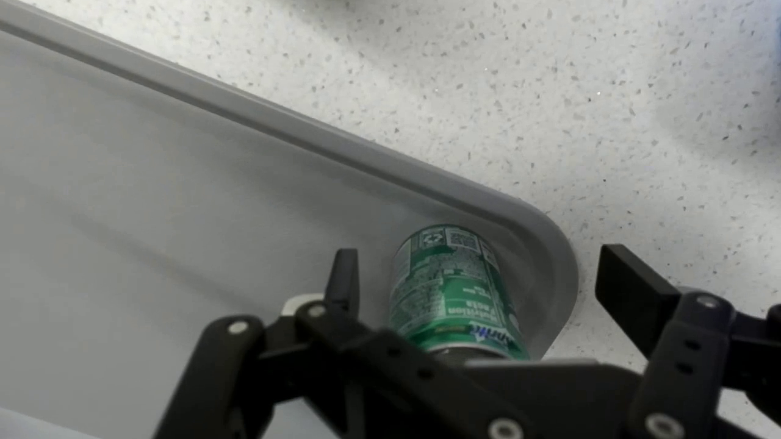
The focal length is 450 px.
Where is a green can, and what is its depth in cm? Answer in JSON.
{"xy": [451, 299], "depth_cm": 16.7}
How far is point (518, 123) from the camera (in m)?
0.220
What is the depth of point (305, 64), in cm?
21.5
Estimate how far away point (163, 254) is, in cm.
25.9
